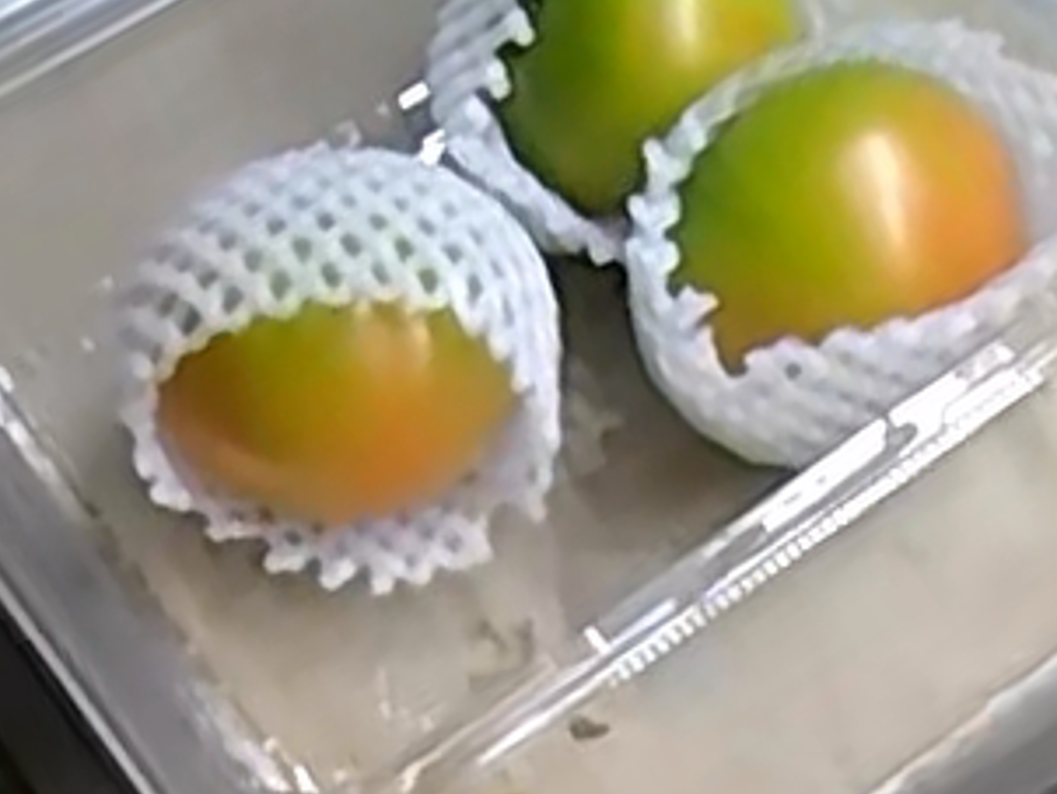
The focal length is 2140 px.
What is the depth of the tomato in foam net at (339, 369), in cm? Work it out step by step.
Opposite edges: (337, 144), (337, 591)
True size ≈ 6.5 cm
Size in the image = 591 − 144 = 447 px
Distance = focal length × true size ÷ size in the image = 2140 × 6.5 ÷ 447 = 31.1 cm
